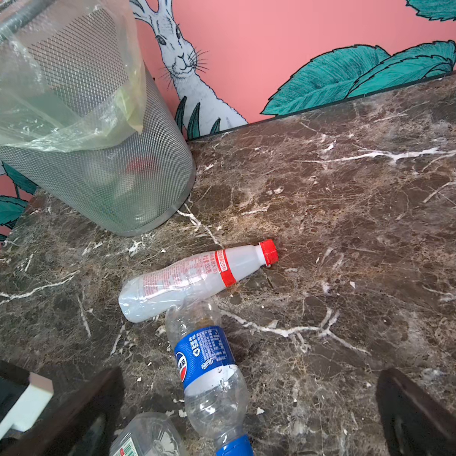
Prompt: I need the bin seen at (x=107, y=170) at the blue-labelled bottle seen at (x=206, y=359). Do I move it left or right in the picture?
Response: right

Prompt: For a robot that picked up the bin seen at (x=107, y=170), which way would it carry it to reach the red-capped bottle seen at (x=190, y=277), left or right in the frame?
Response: right

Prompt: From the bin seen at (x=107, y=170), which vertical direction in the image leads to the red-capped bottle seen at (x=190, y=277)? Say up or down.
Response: down

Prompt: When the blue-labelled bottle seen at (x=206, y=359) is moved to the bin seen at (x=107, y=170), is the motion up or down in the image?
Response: up

